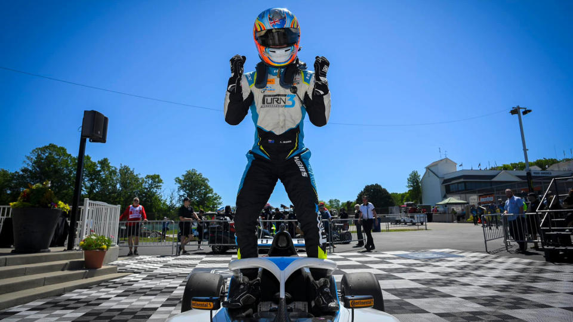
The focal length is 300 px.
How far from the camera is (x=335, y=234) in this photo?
1206cm

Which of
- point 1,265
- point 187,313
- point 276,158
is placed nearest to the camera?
point 187,313

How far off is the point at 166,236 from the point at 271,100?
1056cm

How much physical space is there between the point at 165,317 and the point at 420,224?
30.3 meters

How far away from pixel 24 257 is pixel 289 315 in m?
5.09

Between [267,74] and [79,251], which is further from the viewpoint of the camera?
[79,251]

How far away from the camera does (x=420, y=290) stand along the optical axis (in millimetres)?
3840

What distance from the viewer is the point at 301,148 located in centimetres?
246

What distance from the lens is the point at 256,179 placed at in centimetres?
232

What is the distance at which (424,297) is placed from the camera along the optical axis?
11.3 ft

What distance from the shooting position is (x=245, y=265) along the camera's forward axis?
158 cm

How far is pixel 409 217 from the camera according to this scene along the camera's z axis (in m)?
30.3

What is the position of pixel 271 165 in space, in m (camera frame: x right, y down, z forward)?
(-0.12, 0.03, 2.37)

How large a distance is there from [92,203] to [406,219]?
95.3 ft

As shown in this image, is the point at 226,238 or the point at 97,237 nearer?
the point at 97,237

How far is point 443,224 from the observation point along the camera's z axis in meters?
28.3

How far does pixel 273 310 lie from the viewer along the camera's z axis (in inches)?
68.0

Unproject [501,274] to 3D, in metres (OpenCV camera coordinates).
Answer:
(3.46, 1.84, 4.91)

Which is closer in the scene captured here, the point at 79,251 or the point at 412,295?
the point at 412,295

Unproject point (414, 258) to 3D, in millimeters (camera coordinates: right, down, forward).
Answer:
(3015, 2298, 7156)

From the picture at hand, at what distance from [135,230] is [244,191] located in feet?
29.6

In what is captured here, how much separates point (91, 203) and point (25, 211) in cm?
172

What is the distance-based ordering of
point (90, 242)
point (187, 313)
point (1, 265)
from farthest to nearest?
point (90, 242) > point (1, 265) > point (187, 313)
